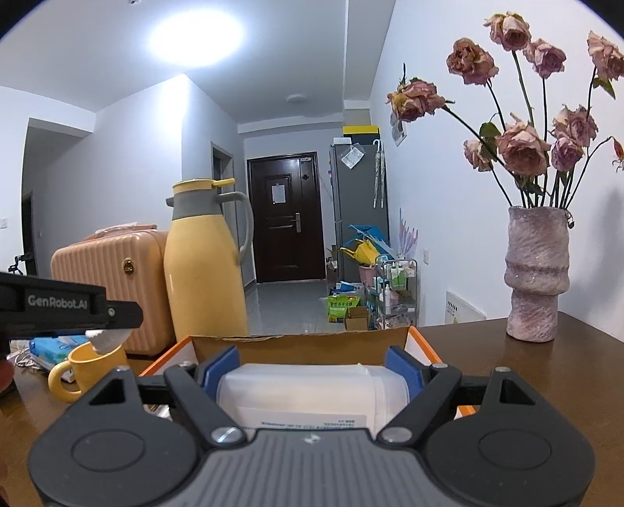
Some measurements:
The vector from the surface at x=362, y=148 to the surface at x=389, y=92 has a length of 0.8 m.
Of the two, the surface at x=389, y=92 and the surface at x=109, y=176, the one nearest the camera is the surface at x=389, y=92.
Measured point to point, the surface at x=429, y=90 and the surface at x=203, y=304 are 0.5 m apart.
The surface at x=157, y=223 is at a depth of 2.6 m.
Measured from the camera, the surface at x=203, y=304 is 0.5 m away.
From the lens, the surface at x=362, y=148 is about 2.8 m away.
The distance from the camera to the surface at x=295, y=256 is 4.8 m.
